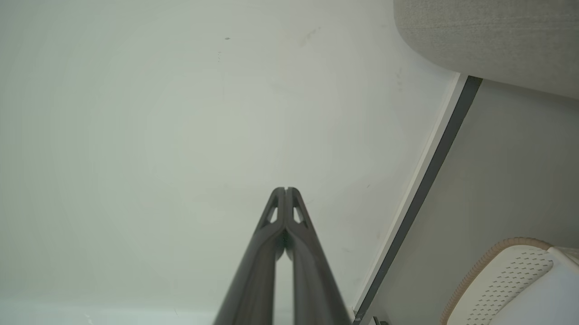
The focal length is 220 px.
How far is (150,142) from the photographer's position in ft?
1.789

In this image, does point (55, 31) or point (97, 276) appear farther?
point (97, 276)

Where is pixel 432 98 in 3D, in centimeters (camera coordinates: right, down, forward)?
(35.4, -20.0, 53.4)

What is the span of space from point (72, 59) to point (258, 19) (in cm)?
39.7

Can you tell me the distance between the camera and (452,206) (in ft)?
1.920

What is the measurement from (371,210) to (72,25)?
2.804 feet

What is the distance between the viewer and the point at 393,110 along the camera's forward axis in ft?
1.781

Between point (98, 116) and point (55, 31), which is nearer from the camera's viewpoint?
point (55, 31)

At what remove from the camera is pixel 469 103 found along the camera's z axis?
21.17 inches

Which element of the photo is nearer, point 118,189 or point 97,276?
point 118,189

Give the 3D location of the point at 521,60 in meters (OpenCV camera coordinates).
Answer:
(0.202, -0.104, 0.178)

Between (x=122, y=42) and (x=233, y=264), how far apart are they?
0.704m

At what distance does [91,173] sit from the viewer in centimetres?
57.4

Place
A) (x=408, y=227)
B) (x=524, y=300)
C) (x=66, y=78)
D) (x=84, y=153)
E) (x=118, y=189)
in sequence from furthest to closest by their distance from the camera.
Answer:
(x=408, y=227), (x=118, y=189), (x=84, y=153), (x=66, y=78), (x=524, y=300)

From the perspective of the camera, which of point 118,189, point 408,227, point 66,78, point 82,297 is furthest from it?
point 82,297

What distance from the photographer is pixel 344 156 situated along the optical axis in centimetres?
60.0

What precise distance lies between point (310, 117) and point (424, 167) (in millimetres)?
364

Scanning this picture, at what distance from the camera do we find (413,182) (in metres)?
0.653

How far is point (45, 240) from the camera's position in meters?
0.679

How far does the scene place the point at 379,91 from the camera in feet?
1.695

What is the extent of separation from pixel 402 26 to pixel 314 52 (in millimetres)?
198

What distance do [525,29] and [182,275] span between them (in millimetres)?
989

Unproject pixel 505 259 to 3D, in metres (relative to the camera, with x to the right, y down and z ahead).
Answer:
(0.345, 0.128, 0.333)
